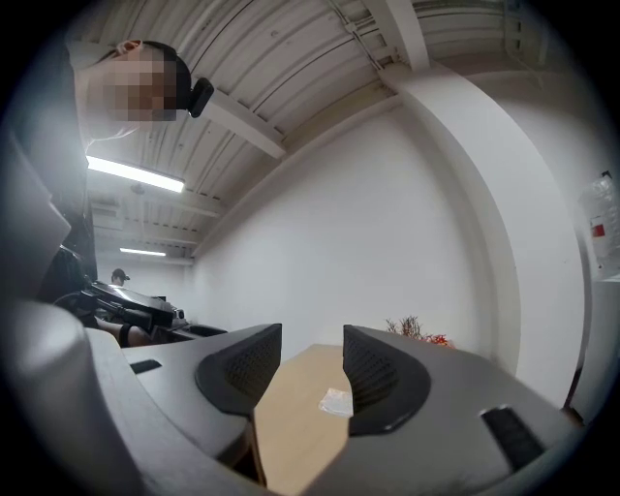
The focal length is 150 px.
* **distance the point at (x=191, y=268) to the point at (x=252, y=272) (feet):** 10.6
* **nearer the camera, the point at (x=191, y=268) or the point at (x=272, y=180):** point at (x=272, y=180)
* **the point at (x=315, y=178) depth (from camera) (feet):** 4.6
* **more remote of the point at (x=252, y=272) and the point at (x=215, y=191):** point at (x=215, y=191)
